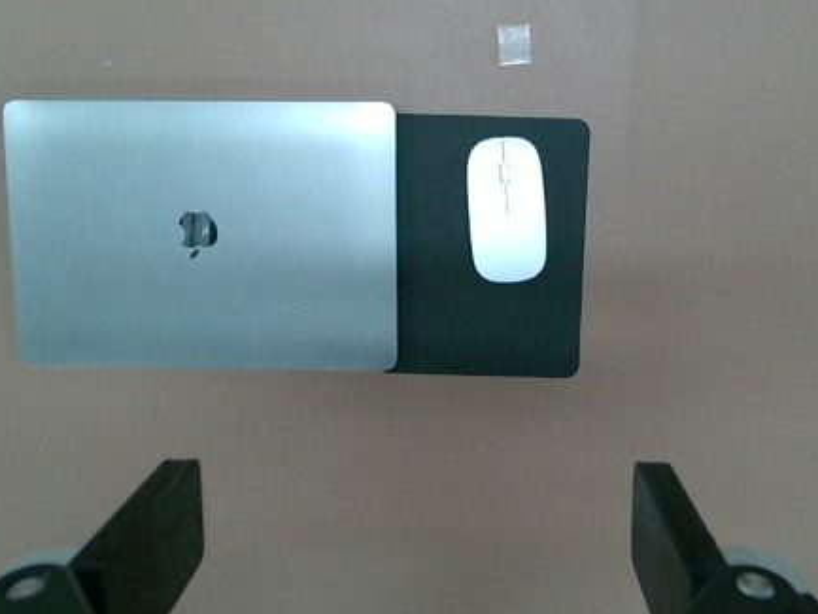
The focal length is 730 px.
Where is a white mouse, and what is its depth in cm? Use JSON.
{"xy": [507, 212], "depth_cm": 57.1}
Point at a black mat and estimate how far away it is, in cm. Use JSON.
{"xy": [431, 316], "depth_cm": 58.2}
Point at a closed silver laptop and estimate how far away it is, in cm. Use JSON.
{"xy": [197, 233], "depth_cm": 56.6}
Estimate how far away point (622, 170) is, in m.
0.570
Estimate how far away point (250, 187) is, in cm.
56.1
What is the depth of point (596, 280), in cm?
58.0
